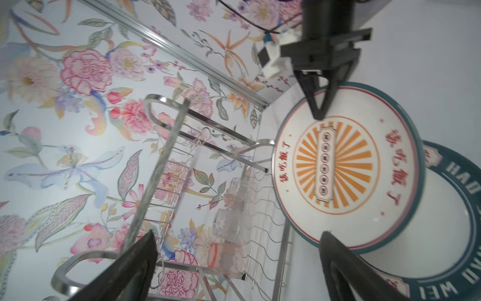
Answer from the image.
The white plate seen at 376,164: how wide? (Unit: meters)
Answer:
roughly 0.190 m
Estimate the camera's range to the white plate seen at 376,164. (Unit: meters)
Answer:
roughly 0.187 m
